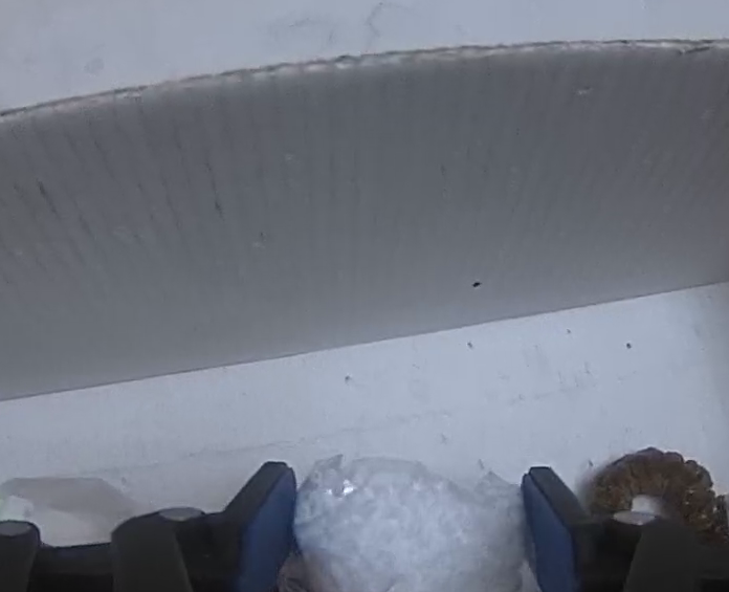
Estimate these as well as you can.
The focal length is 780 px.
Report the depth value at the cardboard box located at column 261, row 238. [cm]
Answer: 15cm.
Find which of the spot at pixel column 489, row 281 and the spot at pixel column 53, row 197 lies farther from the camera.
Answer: The spot at pixel column 489, row 281.
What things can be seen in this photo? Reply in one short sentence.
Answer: A clear bag of white contents, a brown ring-shaped object, dark gripper fingers with blue pads, and a pale ridged wall around a white floor.
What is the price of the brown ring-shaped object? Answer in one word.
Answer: Unknown
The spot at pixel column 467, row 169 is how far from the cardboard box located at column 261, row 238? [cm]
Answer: 4cm.
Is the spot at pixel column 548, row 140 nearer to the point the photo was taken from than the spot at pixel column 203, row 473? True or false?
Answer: True.
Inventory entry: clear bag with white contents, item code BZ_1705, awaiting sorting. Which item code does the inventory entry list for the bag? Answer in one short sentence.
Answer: The item code listed for the bag is BZ_1705.
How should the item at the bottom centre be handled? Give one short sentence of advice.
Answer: Grip the clear plastic bag gently from both sides so that it doesn't tear and spill.
